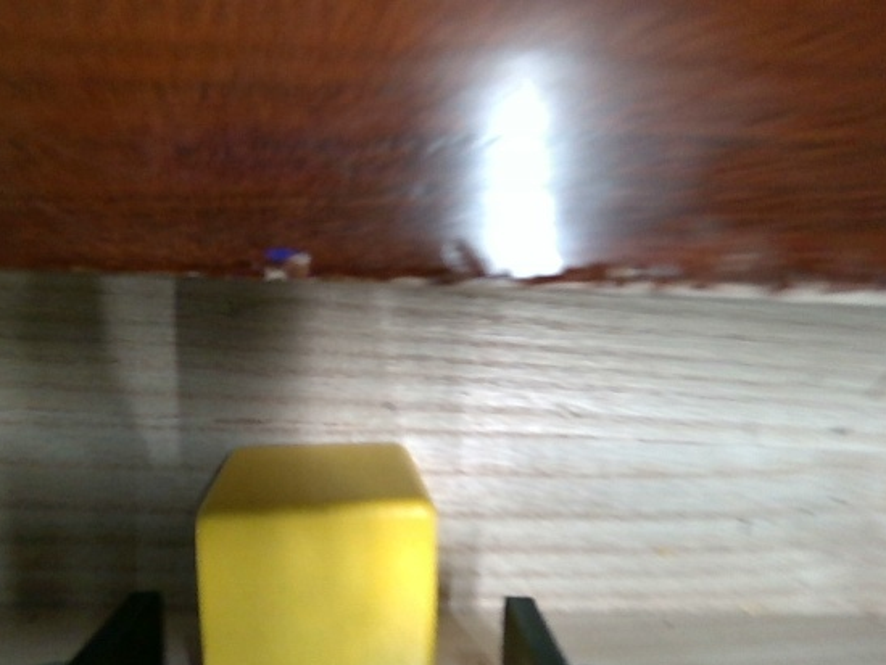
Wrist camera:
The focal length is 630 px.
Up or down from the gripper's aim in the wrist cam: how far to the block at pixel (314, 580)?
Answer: The block at pixel (314, 580) is 24 millimetres up.
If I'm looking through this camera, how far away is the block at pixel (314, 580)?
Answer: Roughly 129 millimetres.
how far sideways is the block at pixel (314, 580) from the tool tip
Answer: 3 millimetres to the left, more or less.
